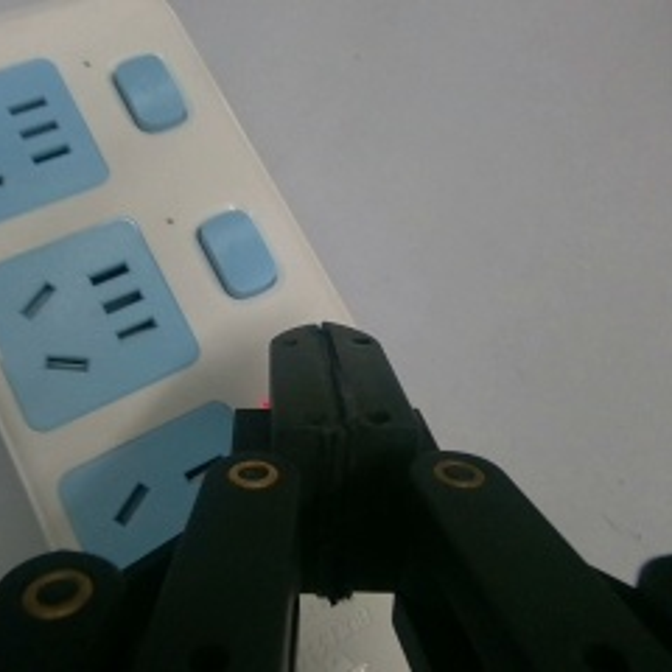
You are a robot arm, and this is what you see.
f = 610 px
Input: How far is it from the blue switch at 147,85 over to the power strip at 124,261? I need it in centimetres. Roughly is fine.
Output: Approximately 4 centimetres.
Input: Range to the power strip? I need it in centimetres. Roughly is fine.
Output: Approximately 12 centimetres.
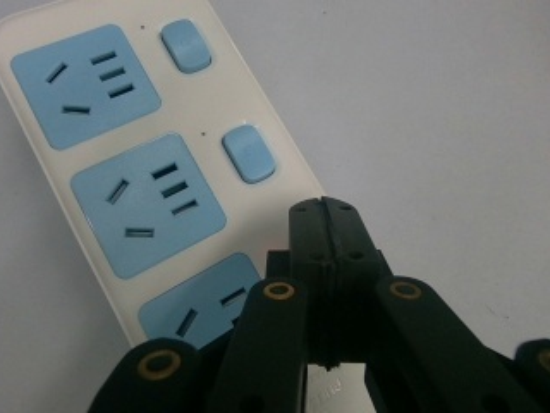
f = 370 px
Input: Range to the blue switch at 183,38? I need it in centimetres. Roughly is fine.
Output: Approximately 12 centimetres.
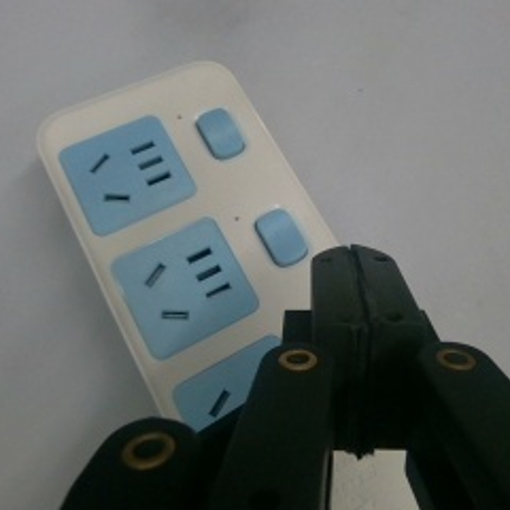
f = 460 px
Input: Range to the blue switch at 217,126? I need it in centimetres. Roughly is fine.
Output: Approximately 15 centimetres.
